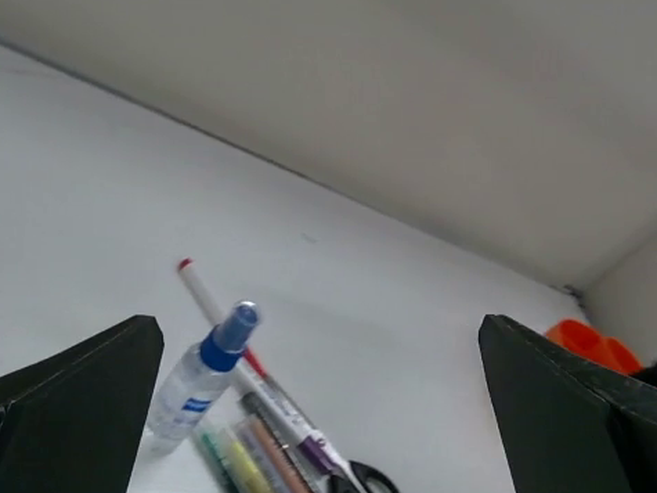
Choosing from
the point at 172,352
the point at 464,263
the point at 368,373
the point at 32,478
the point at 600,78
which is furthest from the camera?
the point at 464,263

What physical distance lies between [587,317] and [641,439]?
3.373ft

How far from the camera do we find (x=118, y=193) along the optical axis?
1.575 ft

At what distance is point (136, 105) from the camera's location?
23.39 inches

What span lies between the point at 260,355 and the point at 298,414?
0.190 ft

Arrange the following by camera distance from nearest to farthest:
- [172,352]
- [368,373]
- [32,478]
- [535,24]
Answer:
1. [32,478]
2. [172,352]
3. [368,373]
4. [535,24]

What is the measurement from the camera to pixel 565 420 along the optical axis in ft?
0.312

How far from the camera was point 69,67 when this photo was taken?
578 millimetres

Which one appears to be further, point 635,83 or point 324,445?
point 635,83

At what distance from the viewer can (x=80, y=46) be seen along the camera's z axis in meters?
0.570

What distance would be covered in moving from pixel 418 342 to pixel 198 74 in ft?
1.254

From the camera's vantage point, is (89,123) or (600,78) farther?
(600,78)

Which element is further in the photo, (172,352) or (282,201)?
(282,201)

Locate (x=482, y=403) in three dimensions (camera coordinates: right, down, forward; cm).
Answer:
(16.6, 17.0, 57.4)

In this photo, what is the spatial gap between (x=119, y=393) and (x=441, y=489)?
399mm

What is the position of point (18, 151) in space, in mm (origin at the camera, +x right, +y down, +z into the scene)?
(-254, -77, 448)

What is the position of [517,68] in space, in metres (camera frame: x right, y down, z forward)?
(0.230, -0.215, 0.657)

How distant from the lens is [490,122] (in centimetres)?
70.8

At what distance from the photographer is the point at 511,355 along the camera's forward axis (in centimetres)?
12.5

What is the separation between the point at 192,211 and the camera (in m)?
0.522

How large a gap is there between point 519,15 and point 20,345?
1.923ft

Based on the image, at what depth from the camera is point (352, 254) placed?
63.3 centimetres

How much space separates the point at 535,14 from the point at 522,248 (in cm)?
39.6
